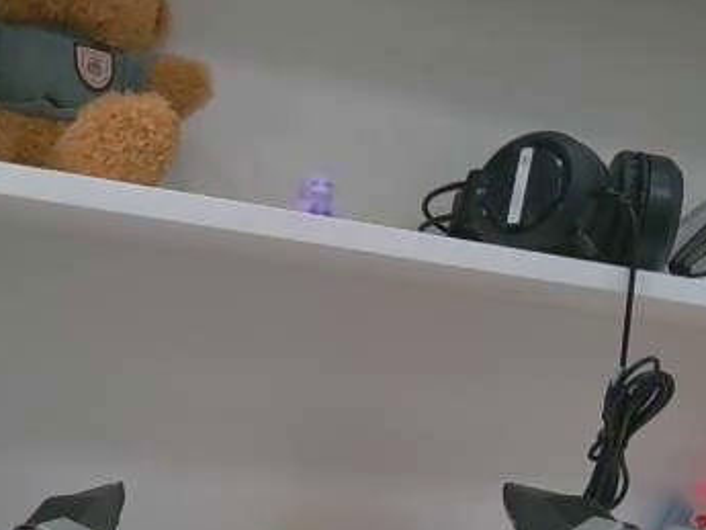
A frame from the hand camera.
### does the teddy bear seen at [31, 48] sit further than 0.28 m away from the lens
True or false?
true

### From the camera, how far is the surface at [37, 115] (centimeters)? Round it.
It's 58 cm away.

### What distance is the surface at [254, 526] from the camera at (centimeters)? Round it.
Close to 72 cm.

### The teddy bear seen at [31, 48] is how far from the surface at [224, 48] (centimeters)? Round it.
Best guess: 20 cm.

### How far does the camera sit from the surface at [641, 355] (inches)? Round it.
The depth is 34 in.

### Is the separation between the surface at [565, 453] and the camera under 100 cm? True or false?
true

